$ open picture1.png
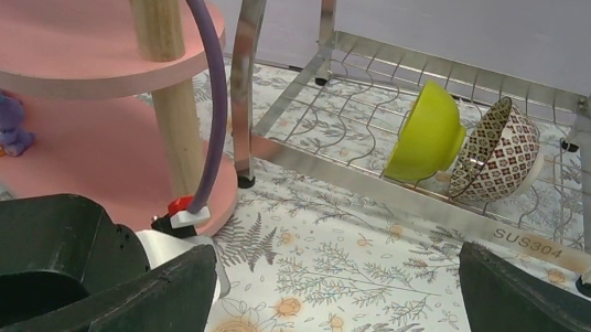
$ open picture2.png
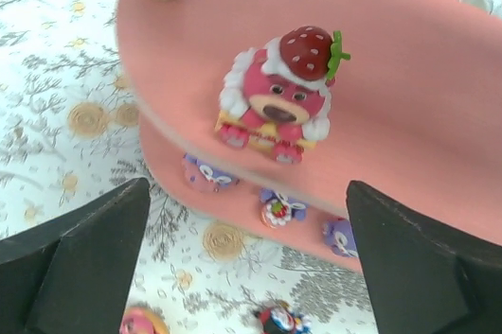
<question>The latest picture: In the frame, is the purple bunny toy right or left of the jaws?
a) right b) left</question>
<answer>a</answer>
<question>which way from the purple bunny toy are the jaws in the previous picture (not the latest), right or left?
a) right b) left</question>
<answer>a</answer>
